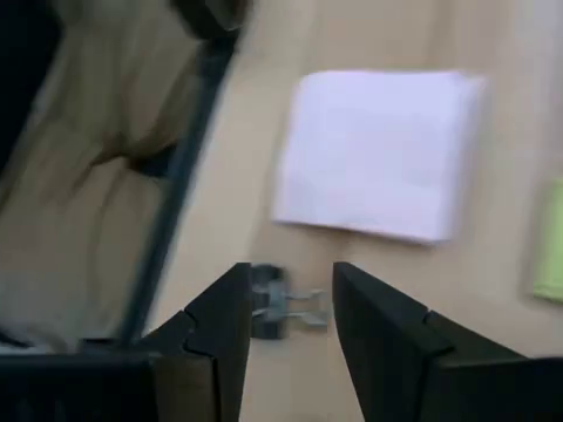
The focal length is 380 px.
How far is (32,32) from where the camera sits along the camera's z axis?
0.498 meters

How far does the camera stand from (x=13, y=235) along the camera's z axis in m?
0.454

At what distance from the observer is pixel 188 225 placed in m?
0.206

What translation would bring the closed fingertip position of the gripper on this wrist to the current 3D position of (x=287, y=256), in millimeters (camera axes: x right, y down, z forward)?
(1, 3, 74)

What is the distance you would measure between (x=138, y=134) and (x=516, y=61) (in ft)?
1.630

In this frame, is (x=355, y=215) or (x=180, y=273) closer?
(x=355, y=215)

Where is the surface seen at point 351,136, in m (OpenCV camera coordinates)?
(0.033, -0.036, 0.185)

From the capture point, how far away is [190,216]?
20.7 cm

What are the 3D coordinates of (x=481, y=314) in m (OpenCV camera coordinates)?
(0.078, 0.041, 0.154)

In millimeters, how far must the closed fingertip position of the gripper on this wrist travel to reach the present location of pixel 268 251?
79

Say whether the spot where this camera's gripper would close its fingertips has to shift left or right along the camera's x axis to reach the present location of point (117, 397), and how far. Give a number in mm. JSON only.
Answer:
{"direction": "left", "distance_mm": 17}

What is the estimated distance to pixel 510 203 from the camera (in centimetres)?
16.2

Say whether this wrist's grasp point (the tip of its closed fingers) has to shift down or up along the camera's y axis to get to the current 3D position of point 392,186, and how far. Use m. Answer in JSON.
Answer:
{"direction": "up", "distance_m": 0.030}

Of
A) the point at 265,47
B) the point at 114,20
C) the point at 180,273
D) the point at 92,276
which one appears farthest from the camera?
the point at 114,20

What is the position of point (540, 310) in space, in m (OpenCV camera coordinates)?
(0.097, 0.037, 0.149)

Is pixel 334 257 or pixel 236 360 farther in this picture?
pixel 334 257

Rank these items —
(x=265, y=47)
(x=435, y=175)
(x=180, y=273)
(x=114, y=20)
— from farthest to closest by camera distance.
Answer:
(x=114, y=20), (x=265, y=47), (x=180, y=273), (x=435, y=175)

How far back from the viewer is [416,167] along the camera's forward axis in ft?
0.569

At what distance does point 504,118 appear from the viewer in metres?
0.172

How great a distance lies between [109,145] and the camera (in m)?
0.534

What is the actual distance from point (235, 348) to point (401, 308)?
34 millimetres

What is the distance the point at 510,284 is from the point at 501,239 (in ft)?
0.059

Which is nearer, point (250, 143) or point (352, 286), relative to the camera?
point (352, 286)

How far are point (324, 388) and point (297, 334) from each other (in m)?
0.025

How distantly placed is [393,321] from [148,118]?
551 millimetres

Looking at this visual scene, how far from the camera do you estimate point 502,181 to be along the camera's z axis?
165 millimetres

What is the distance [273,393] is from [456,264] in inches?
3.79
